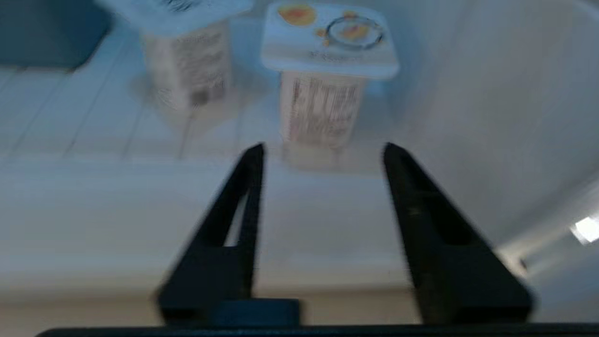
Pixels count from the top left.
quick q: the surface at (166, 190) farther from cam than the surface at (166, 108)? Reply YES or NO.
NO.

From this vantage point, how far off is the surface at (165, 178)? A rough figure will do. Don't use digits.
Eighteen centimetres.

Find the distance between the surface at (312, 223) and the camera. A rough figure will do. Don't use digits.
Seventeen centimetres.

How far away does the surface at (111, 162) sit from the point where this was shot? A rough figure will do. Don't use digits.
Nineteen centimetres.

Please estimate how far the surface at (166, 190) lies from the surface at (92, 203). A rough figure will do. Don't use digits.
Four centimetres.

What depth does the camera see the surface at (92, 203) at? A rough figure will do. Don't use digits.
Seventeen centimetres.

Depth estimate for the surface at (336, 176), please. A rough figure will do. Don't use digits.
Nineteen centimetres.

